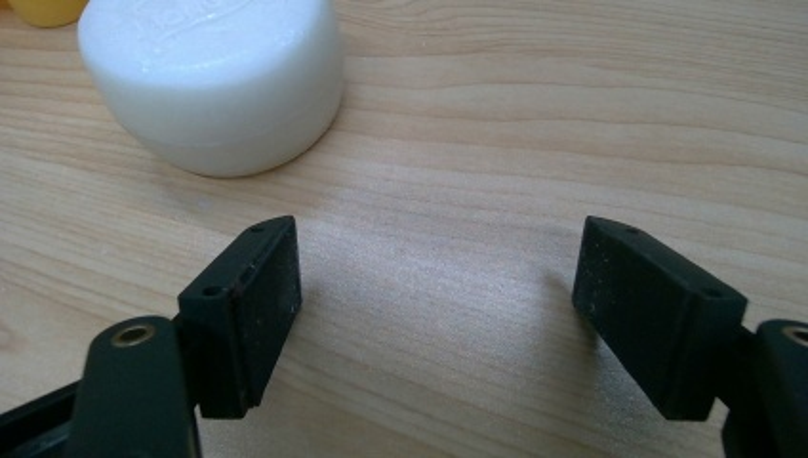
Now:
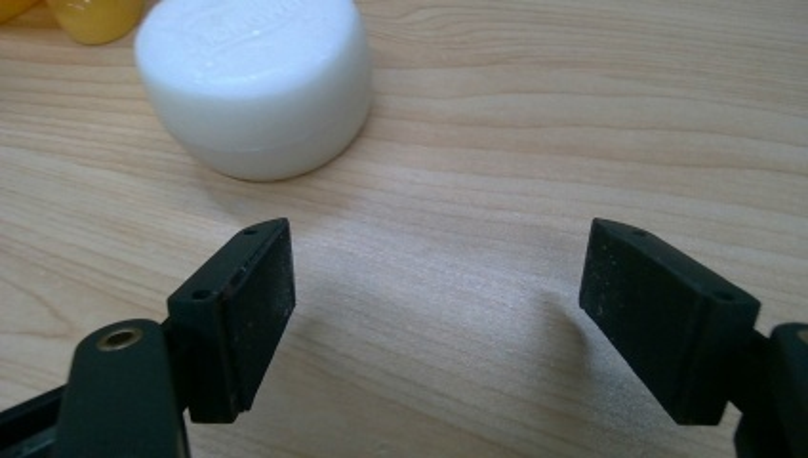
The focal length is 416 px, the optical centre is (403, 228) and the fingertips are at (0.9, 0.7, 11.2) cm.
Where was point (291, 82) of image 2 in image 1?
[249, 70]
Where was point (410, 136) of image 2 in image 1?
[386, 129]
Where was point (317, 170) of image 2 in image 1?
[284, 166]
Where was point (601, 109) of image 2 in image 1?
[587, 101]
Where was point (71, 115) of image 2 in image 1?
[21, 104]
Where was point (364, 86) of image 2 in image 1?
[335, 75]
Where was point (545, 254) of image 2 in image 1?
[527, 256]
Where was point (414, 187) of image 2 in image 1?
[388, 185]
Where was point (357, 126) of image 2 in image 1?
[328, 118]
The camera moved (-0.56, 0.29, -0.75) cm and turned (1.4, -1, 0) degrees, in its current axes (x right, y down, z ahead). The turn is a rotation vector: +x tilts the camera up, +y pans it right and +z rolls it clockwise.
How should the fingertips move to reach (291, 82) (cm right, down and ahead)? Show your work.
Same point in image 1: (249, 70)
Lens distortion: small
Without the rotation = (249, 70) rotated by (-1.4, 1, 0) degrees = (259, 82)
Disparity in x = 259 - 291 = -32 px
Pixels from centre = 259 - 403 = -144 px
Depth = (focal length * move right - pixels from centre * move ahead) / disparity = (416 * (-0.56) - (-144) * (-0.75)) / (-32) = (-232.96 - 108) / (-32) = -340.96 / (-32) = 10.7 cm
Right of the camera = (x - centre x) * depth / focal length = (291 - 403) * 10.7 / 416 = -2.9 cm
Down from the camera = (y - centre y) * depth / focal length = (82 - 228) * 10.7 / 416 = -3.8 cm
From the fingertips = (right, down, depth) - fingertips = (-2.9, -3.8, 10.7) - (0.9, 0.7, 11.2) = (-3.8, -4.5, -0.5) cm
Is that point where the fingertips would close? no
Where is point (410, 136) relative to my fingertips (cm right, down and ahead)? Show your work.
Same point in image 1: (386, 129)
Lens distortion: small
Without the rotation = (386, 129) rotated by (-1.4, 1, 0) degrees = (393, 140)
Disparity in x = 393 - 410 = -17 px
Pixels from centre = 393 - 403 = -10 px
Depth = (focal length * move right - pixels from centre * move ahead) / disparity = (416 * (-0.56) - (-10) * (-0.75)) / (-17) = (-232.96 - 7.5) / (-17) = -240.46 / (-17) = 14.1 cm
Right of the camera = (x - centre x) * depth / focal length = (410 - 403) * 14.1 / 416 = 0.2 cm
Down from the camera = (y - centre y) * depth / focal length = (136 - 228) * 14.1 / 416 = -3.1 cm
From the fingertips = (right, down, depth) - fingertips = (0.2, -3.1, 14.1) - (0.9, 0.7, 11.2) = (-0.7, -3.8, 2.9) cm
Is that point where the fingertips would close? no
